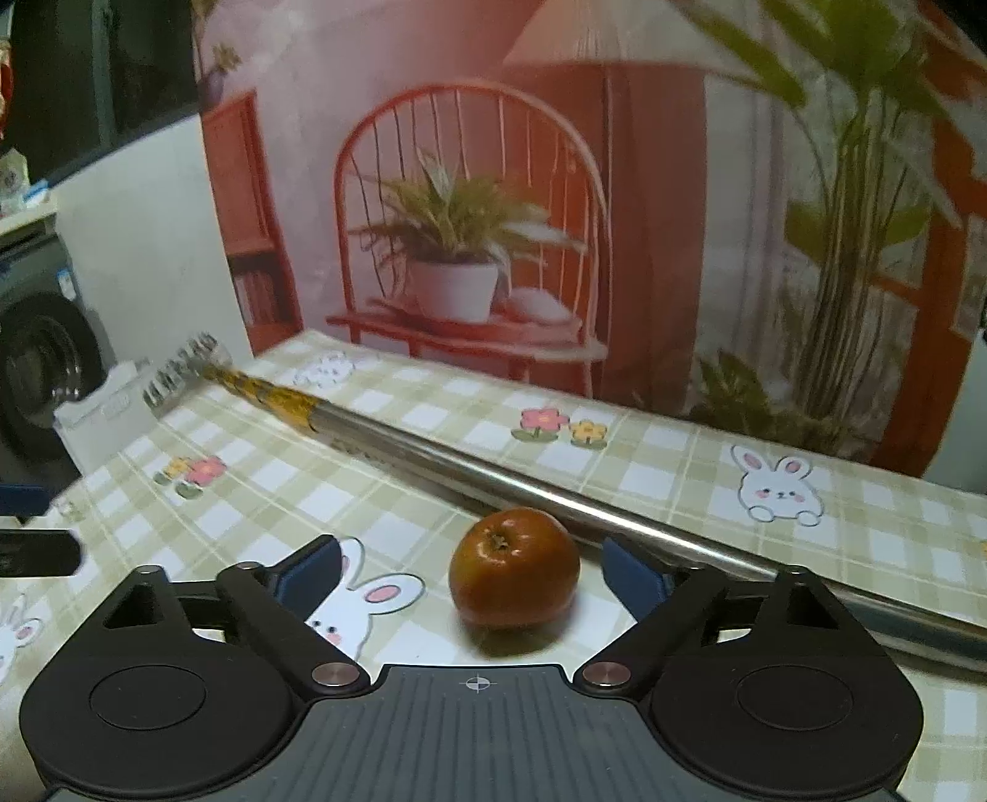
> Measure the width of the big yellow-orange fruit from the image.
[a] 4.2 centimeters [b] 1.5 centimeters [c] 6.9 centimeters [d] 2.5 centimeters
c
